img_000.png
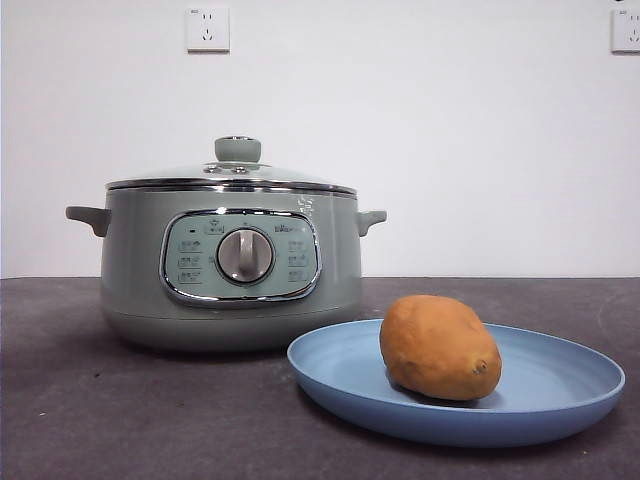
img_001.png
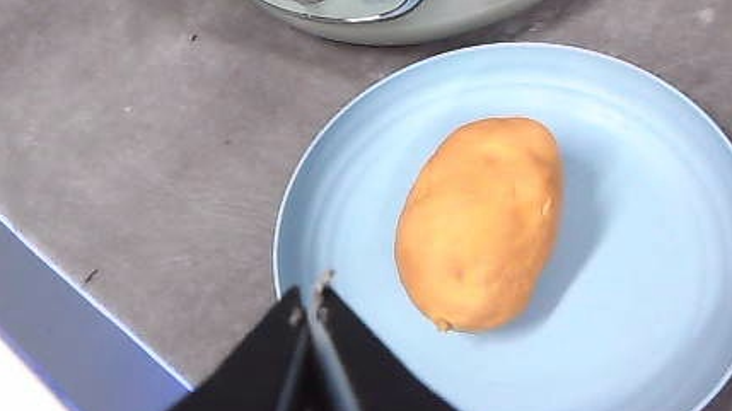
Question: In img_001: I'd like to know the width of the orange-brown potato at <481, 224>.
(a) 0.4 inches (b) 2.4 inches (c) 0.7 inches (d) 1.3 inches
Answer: (b)

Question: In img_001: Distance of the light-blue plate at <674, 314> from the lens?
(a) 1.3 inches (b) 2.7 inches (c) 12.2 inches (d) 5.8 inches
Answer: (c)

